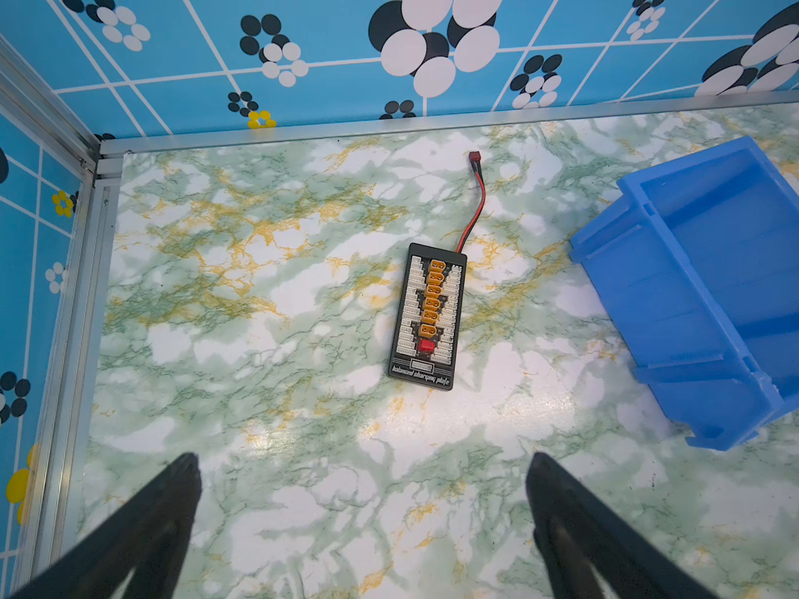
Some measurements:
Tell me how far the end effector's fingertips are from the black rectangular board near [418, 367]. Answer: 25.8 cm
